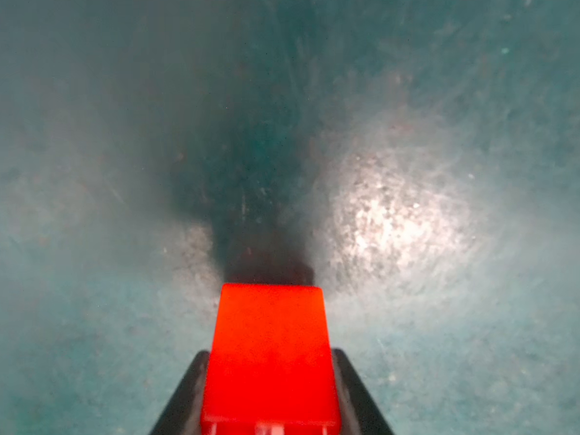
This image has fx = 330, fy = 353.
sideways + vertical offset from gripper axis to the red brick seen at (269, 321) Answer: 0.0 cm to the left and 1.6 cm up, then it's aligned.
